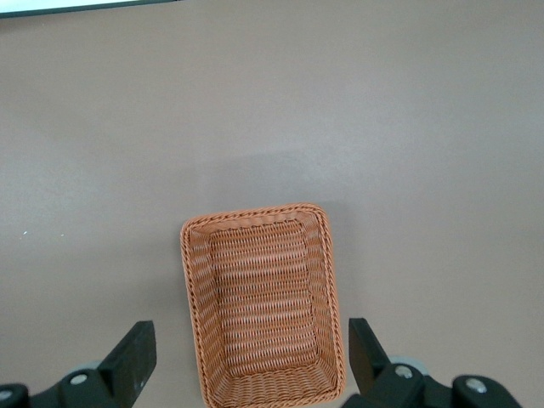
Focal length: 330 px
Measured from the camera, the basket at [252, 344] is 0.603 metres away.
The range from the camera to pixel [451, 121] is 0.587 metres.
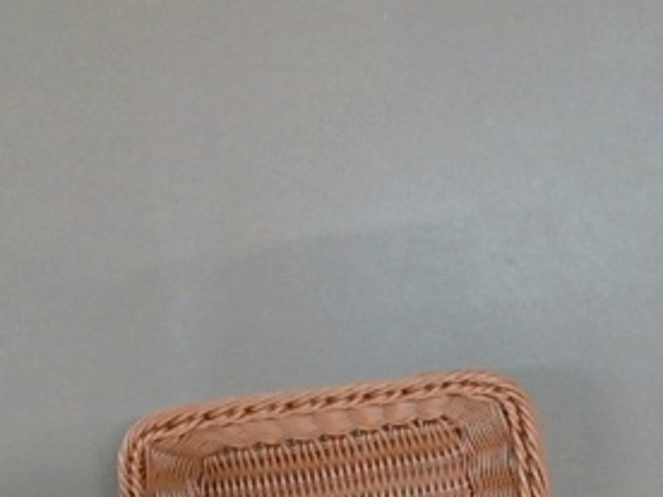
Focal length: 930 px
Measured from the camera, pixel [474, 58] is 0.602 metres away.
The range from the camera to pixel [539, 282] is 0.588 metres.
